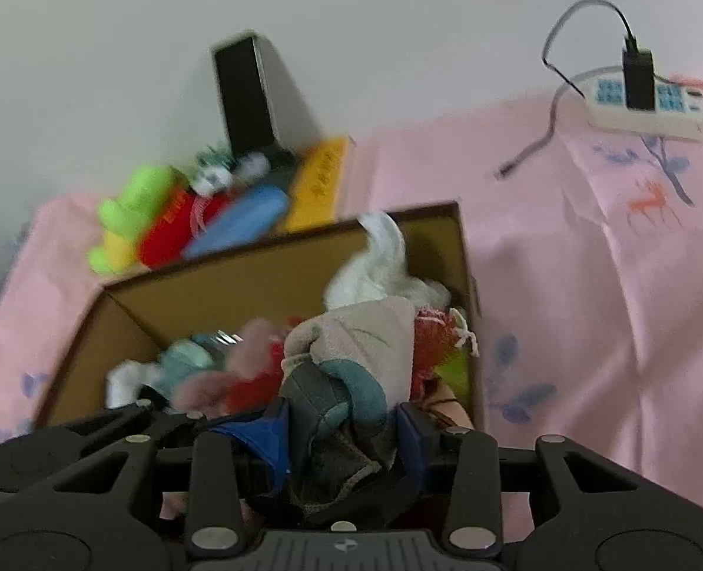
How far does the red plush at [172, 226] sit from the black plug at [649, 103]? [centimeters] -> Close to 60.9 cm.
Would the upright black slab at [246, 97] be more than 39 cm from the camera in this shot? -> yes
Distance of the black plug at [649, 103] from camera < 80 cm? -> yes
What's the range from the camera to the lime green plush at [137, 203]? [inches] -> 22.3 in from the camera.
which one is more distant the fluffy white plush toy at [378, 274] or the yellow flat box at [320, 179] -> I think the yellow flat box.
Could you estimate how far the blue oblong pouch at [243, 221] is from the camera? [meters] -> Depth: 0.487 m.
